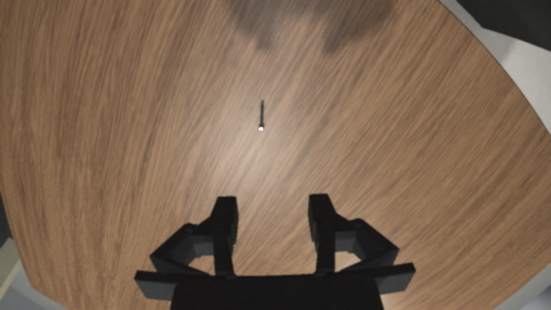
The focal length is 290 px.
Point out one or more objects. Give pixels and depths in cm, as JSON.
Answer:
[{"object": "bolt", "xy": [262, 117], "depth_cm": 25.2}]

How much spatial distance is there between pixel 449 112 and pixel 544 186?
0.840ft

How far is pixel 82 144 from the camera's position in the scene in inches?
10.85

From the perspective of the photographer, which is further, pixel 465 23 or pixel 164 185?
pixel 465 23

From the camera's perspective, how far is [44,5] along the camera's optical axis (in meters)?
0.191

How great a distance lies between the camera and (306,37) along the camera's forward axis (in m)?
0.218

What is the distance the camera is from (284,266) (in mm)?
370

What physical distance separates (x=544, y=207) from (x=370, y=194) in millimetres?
345

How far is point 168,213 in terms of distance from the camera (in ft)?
1.064

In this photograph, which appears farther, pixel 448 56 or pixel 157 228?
pixel 157 228

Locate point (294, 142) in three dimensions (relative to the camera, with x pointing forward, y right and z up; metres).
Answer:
(0.269, 0.017, 0.012)

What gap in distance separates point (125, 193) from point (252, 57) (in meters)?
0.223

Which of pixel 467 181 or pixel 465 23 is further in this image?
pixel 465 23

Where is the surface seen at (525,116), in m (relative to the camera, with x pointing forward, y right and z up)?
(0.241, 0.292, 0.045)

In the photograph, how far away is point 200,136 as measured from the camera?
268mm

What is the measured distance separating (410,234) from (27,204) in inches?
23.02

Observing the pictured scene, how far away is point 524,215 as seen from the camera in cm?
32.5

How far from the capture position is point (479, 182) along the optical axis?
291mm
